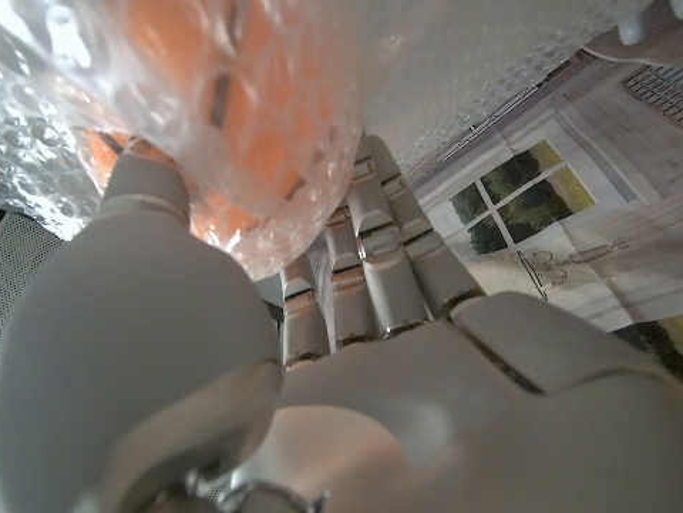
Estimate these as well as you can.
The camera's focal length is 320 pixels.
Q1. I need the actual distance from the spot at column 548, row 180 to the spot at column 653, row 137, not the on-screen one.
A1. 12.9 cm.

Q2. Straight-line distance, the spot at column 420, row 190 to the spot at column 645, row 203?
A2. 38.8 cm.

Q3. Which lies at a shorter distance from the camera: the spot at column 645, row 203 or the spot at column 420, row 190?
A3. The spot at column 645, row 203.

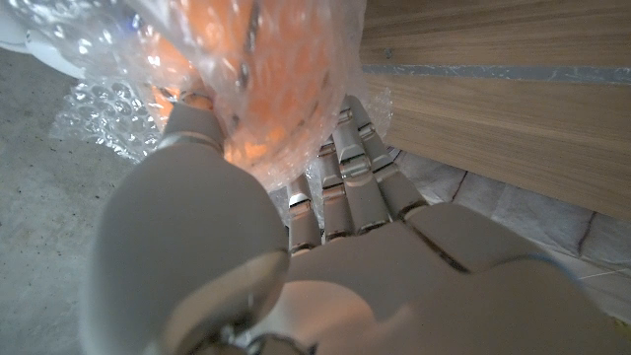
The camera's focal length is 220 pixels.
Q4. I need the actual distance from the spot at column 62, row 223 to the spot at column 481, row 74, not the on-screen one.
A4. 100.8 cm.

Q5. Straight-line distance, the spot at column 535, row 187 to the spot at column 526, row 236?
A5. 8.0 cm.

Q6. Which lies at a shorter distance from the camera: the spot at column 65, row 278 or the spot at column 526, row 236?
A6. The spot at column 526, row 236.

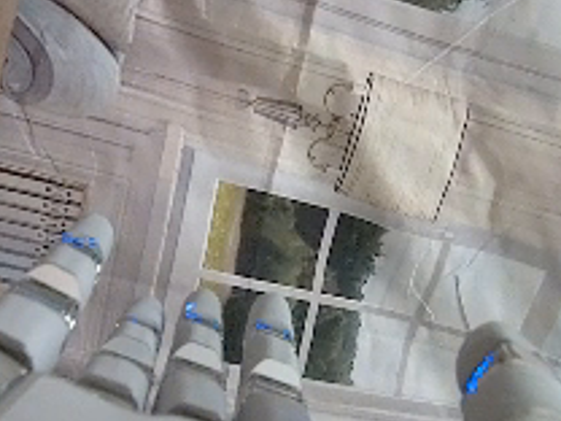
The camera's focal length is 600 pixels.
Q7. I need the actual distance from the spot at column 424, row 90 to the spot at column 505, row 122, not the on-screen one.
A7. 8.6 cm.

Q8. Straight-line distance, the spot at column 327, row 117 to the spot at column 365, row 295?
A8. 17.8 cm.

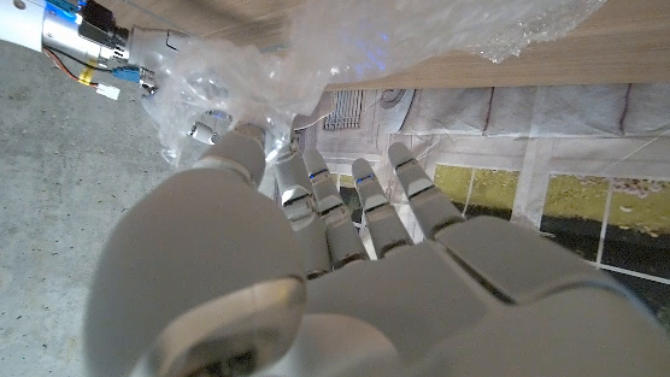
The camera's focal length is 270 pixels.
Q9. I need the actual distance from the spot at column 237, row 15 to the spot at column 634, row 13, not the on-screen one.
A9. 50.3 cm.

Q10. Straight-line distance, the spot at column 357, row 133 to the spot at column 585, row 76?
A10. 45.1 cm.

